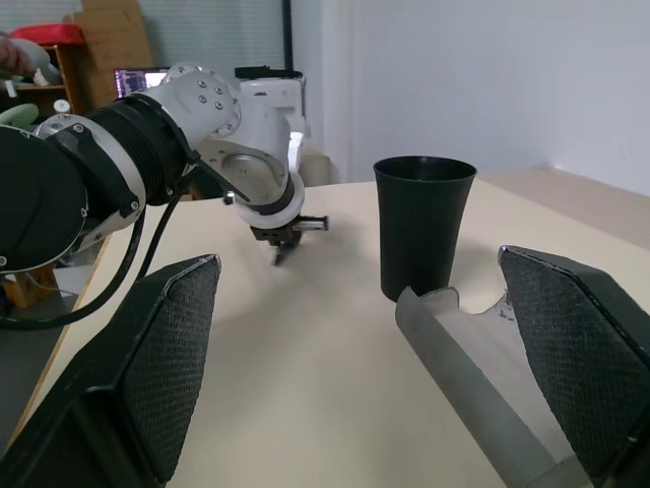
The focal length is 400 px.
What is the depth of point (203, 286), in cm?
8.9
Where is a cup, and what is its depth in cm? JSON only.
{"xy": [407, 231], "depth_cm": 31.5}
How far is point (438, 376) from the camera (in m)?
0.259
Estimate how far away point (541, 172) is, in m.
0.741
